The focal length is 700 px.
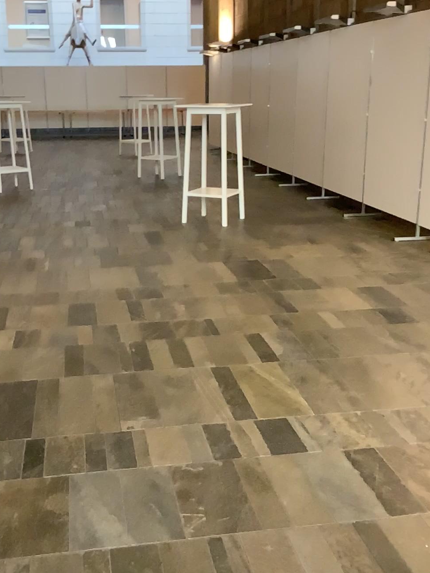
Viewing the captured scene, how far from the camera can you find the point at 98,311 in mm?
4386

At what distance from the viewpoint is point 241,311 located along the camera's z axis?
174 inches

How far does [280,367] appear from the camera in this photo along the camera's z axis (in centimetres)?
357

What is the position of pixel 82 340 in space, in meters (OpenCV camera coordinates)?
(-0.74, 0.30, 3.89)

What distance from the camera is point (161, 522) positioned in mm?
2312

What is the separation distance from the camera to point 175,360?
3.63 meters

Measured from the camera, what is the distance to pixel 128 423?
2973mm

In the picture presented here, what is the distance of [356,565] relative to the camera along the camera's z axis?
2104mm

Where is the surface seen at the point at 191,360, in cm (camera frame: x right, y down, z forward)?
(-12, 38, 363)

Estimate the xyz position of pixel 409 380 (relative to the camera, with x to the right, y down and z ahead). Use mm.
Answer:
(933, 453, 3425)

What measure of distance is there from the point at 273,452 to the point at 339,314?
1762mm

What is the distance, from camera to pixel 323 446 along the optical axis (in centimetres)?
279

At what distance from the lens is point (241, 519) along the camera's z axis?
2327 mm
